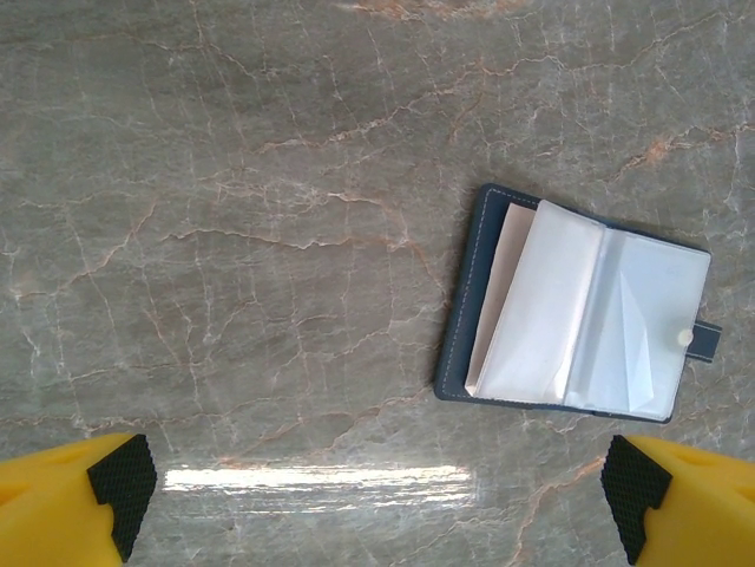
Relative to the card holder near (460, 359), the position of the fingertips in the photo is lower.
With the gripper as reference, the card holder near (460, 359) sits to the right.
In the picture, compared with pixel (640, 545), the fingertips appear higher.
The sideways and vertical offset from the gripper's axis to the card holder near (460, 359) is 1.6 inches to the right and 2.2 inches down.
